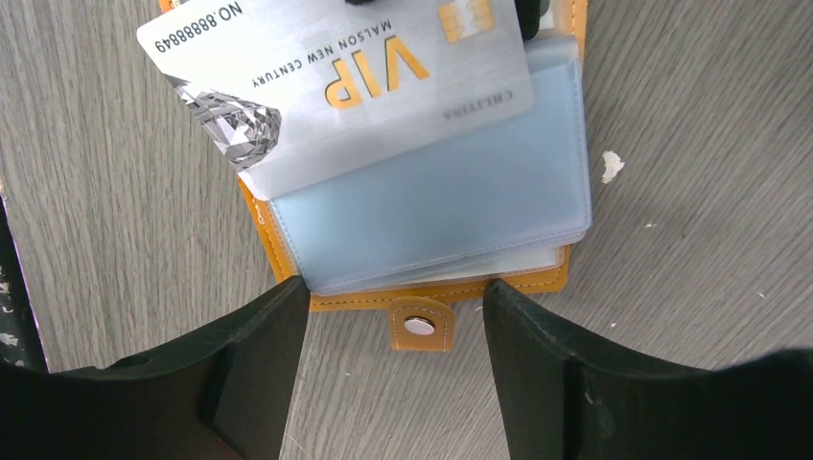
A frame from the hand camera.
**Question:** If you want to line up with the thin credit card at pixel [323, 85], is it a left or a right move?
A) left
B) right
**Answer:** A

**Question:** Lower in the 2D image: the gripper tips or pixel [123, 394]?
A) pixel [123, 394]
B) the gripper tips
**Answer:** A

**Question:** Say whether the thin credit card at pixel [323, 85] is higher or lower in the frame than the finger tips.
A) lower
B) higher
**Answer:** B

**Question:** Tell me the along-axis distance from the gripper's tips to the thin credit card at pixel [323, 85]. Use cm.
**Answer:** 1.0 cm

